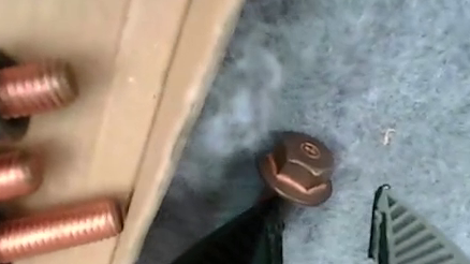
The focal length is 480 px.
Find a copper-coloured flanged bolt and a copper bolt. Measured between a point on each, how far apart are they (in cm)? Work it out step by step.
Copper-coloured flanged bolt: at (297, 170), depth ≈ 11.1 cm
Copper bolt: at (13, 239), depth ≈ 10.6 cm
Offset across the image ≈ 6.4 cm
Depth offset = 11.1 − 10.6 = 0.5 cm
Distance = √(offset across the image² + depth offset²) = √(6.4² + 0.5²) = 6.4 cm
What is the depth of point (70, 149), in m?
0.10
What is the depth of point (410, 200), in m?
0.14
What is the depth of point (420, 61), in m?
0.11
